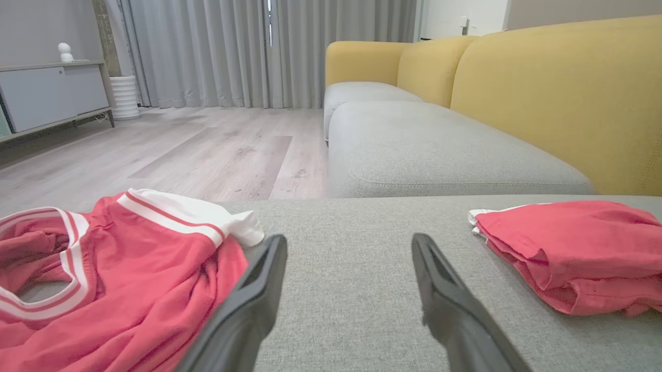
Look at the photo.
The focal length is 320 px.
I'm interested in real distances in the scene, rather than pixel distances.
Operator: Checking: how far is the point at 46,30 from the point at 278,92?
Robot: Roughly 6.5 feet
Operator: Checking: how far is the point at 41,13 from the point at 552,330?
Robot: Roughly 11.3 feet
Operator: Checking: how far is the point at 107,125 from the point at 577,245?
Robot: Roughly 10.7 feet
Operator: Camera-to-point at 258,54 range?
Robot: Roughly 11.6 feet
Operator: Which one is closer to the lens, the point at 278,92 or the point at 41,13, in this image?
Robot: The point at 41,13
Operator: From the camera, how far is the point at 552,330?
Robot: Roughly 0.7 feet
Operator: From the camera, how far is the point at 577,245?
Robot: Roughly 0.8 feet
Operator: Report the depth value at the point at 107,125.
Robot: Roughly 8.9 feet
